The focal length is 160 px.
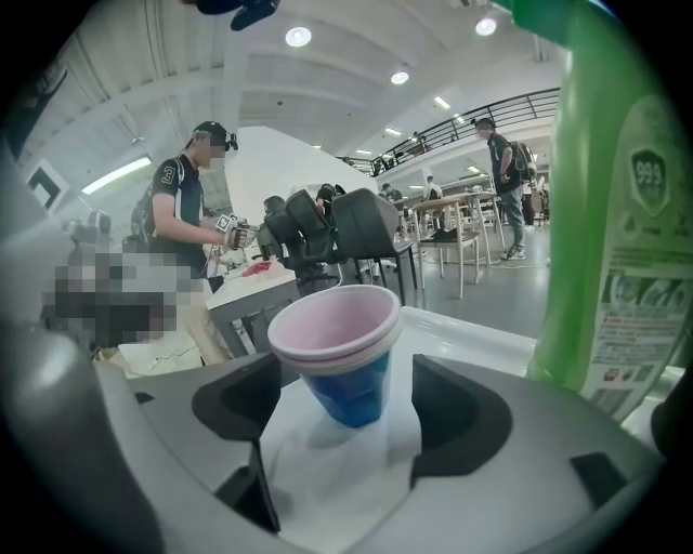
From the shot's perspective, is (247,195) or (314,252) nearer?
(314,252)

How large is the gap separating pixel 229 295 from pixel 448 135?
652.9cm

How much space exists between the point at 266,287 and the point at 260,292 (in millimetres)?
36

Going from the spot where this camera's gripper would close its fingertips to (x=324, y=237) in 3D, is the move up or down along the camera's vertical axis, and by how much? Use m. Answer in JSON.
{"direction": "up", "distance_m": 0.337}

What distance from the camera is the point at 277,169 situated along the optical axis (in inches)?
115.56

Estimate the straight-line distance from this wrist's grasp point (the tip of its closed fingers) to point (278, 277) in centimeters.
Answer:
68.7

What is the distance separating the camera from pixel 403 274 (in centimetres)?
176.2

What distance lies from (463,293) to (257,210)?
3174 millimetres

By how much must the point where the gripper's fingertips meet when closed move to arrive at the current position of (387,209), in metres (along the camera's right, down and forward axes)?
(0.231, -0.402, 0.744)

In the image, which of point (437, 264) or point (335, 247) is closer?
point (335, 247)

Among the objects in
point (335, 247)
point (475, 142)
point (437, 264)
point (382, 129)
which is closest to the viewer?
point (335, 247)

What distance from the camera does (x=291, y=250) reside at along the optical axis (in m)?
1.70

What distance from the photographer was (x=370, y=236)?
0.95 metres

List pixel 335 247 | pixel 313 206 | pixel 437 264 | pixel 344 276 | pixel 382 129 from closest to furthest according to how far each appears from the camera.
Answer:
pixel 313 206 → pixel 335 247 → pixel 437 264 → pixel 344 276 → pixel 382 129

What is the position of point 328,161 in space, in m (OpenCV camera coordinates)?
(-0.440, -2.812, 3.664)

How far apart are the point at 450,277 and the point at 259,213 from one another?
3.05 metres

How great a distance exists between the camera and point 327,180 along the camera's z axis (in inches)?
144.08

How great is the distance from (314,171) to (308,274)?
9.310 feet

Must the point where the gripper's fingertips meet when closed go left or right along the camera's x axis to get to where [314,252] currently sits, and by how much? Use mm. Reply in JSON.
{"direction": "left", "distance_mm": 268}

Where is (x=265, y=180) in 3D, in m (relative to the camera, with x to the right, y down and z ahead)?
(-1.564, -1.813, 2.763)

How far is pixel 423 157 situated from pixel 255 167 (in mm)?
4737

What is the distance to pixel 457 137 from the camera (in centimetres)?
342.8

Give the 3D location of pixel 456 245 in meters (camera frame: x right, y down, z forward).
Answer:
(0.701, -0.178, 0.921)

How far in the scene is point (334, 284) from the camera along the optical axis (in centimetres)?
198.5

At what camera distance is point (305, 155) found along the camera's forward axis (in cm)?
333.0

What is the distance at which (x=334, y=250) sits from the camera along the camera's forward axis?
125.3 cm

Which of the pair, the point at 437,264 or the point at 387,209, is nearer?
the point at 387,209
